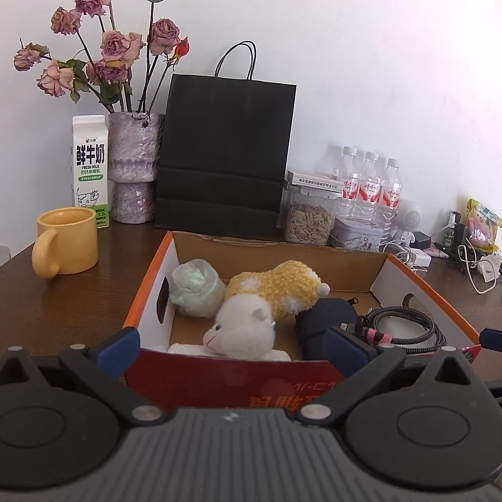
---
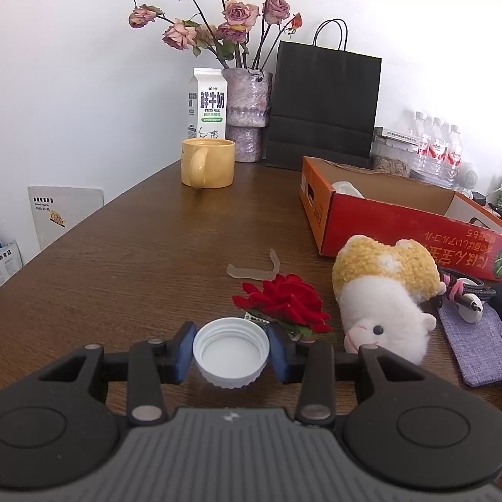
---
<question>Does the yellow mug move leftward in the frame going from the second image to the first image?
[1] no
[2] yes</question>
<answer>2</answer>
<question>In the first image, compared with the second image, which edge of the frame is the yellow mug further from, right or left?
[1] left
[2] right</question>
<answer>2</answer>
